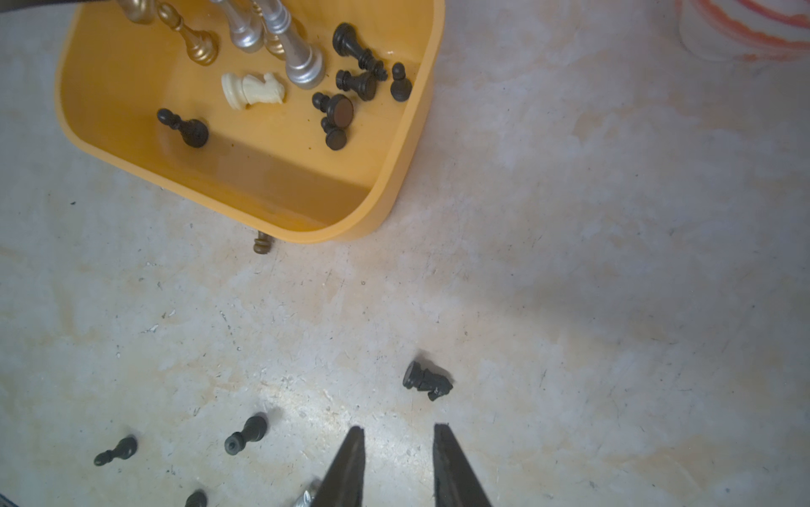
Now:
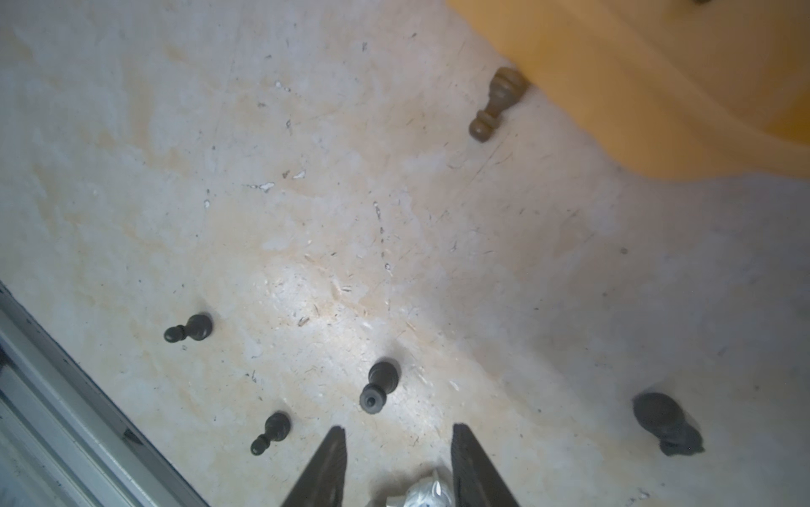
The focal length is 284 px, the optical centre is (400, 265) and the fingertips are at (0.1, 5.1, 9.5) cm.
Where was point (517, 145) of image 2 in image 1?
[286, 247]
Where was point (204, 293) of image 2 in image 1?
[127, 420]
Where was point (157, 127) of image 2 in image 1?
[79, 317]
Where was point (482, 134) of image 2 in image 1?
[262, 251]
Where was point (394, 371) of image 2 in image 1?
[262, 420]
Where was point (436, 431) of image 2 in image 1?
[303, 453]
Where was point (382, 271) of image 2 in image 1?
[236, 353]
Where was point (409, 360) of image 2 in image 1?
[269, 407]
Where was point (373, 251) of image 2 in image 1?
[228, 342]
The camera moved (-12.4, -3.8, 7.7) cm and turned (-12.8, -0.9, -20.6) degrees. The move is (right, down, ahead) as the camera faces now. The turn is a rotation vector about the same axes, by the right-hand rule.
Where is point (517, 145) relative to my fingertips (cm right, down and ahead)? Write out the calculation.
Match in image 1: (286, 247)
Lens distortion: small
Without the rotation = (286, 247) rotated by (12.8, 0.9, 20.6) degrees = (311, 142)
Shift in x = 311 - 517 = -206 px
Pixels from centre = 311 - 400 = -89 px
Depth = (focal length * move right - pixels from centre * move ahead) / shift = (284 * (-12.4) - (-89) * 7.7) / (-206) = (-3521.6 - (-685.3)) / (-206) = -2836.3 / (-206) = 13.8 cm
Right of the camera ≈ 5.7 cm
Down from the camera ≈ -5.5 cm
Offset = (right, down, depth) - fingertips = (5.7, -5.5, 13.8) - (0.1, 5.1, 9.5) = (5.6, -10.6, 4.3) cm
Between the fingers? no
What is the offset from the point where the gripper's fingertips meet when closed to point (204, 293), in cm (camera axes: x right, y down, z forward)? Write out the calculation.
Match in image 1: (127, 420)
Lens distortion: small
Without the rotation = (127, 420) rotated by (12.8, 0.9, 20.6) degrees = (126, 251)
Shift in x = 126 - 204 = -78 px
Pixels from centre = 126 - 400 = -274 px
Depth = (focal length * move right - pixels from centre * move ahead) / shift = (284 * (-12.4) - (-274) * 7.7) / (-78) = (-3521.6 - (-2109.8)) / (-78) = -1411.8 / (-78) = 18.1 cm
Right of the camera ≈ -12.5 cm
Down from the camera ≈ 1.6 cm
Offset = (right, down, depth) - fingertips = (-12.5, 1.6, 18.1) - (0.1, 5.1, 9.5) = (-12.6, -3.5, 8.6) cm
Between the fingers? no
